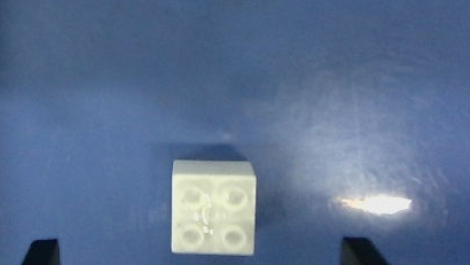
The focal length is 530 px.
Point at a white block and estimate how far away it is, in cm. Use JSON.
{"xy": [213, 193], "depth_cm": 22.3}
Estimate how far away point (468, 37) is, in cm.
22.9
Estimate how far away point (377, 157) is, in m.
0.237
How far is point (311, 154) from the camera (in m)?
0.239
